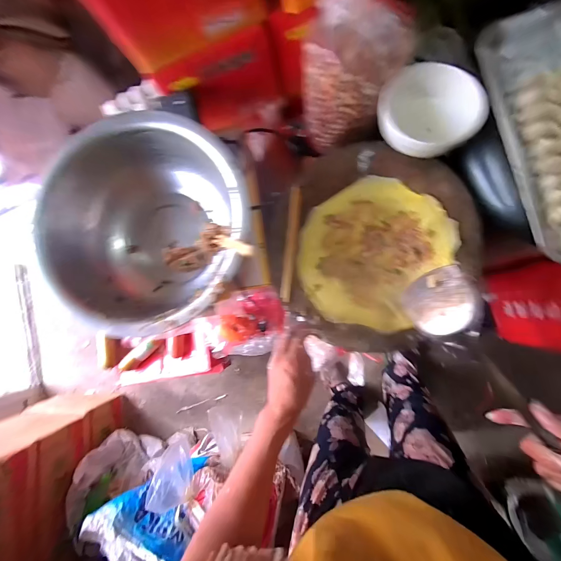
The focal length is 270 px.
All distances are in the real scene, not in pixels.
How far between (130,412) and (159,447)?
0.954ft

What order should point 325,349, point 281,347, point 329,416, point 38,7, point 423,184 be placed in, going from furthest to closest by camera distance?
point 38,7
point 329,416
point 325,349
point 423,184
point 281,347

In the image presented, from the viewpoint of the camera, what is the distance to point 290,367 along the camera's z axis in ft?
1.24

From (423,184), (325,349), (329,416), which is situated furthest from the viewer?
(329,416)

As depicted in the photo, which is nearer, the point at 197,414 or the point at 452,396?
the point at 452,396

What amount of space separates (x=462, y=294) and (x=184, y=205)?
1.458 ft

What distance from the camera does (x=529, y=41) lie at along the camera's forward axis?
1.356 feet

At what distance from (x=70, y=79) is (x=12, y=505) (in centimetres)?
161.9

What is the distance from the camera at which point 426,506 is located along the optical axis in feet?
0.95

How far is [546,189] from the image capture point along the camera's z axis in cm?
40.3

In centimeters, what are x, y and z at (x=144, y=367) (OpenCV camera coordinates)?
(-43.4, 27.7, 84.8)

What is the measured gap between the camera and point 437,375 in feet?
3.60

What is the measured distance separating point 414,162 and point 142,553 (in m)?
1.16

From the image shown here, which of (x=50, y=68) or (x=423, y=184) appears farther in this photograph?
(x=50, y=68)

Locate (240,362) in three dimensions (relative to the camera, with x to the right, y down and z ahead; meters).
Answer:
(-0.185, 0.379, 1.224)

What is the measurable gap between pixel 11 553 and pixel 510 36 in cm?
177.7

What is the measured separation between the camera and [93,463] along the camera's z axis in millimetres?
1038

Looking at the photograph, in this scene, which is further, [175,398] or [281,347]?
[175,398]

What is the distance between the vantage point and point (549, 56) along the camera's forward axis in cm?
42.1

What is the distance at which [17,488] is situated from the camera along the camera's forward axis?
0.84 m

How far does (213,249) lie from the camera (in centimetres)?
46.4

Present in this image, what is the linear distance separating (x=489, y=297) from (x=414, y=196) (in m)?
0.72

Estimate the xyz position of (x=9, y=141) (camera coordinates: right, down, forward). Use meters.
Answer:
(-0.842, -0.432, 0.826)
